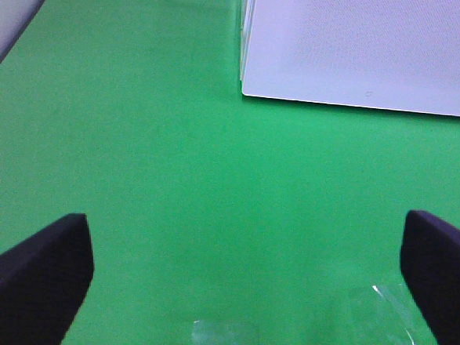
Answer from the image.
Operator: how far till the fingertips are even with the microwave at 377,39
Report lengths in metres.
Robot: 0.371 metres or so.
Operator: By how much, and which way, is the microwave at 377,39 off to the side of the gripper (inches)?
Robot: Just about 6.2 inches right.
